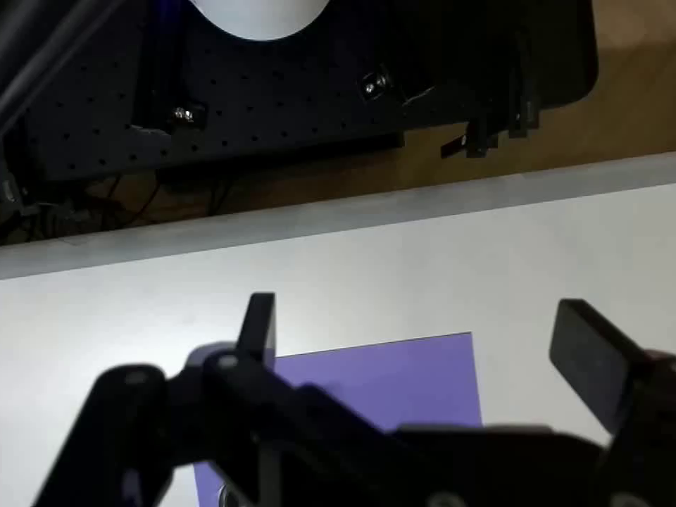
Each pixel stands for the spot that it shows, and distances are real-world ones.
1. How distant is point x=170, y=231 from point x=391, y=163?
83.9 centimetres
2. how far away is point x=410, y=141 from the camera in this shot
130.0 centimetres
3. Do you think point x=391, y=163 or point x=467, y=385 is closer to the camera?
point x=467, y=385
